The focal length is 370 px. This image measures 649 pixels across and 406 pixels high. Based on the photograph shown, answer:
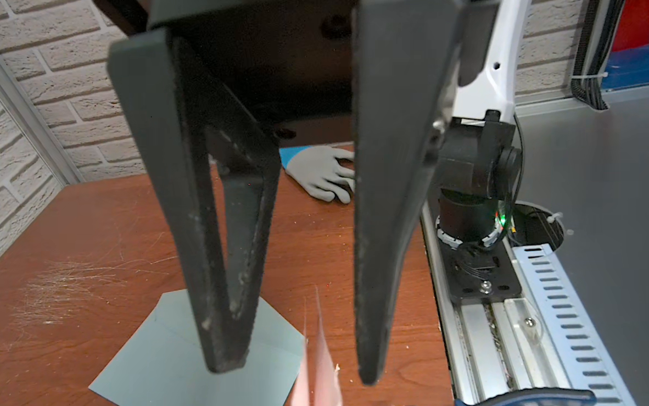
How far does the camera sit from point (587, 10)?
60.7 centimetres

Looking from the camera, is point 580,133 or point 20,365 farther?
point 580,133

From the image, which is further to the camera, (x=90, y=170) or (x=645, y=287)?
(x=90, y=170)

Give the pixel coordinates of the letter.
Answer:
(315, 390)

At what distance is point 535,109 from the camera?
0.662 metres

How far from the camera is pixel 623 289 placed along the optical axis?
0.374m

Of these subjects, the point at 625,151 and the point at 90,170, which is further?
the point at 90,170

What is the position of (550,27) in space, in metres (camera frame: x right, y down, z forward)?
(0.358, -0.257, 0.632)

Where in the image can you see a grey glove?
[320, 172]

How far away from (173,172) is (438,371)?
1.082 feet

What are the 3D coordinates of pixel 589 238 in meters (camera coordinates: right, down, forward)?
(0.303, 0.040, 0.432)

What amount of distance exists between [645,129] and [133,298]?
76.1 cm

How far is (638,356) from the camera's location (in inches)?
12.69

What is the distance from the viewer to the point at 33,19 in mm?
655

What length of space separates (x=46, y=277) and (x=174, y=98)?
0.625 m

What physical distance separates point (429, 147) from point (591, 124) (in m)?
0.653

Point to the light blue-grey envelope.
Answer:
[189,385]

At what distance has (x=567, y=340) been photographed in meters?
0.343

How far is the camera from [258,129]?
0.131 metres

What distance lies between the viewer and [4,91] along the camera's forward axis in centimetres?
70.5
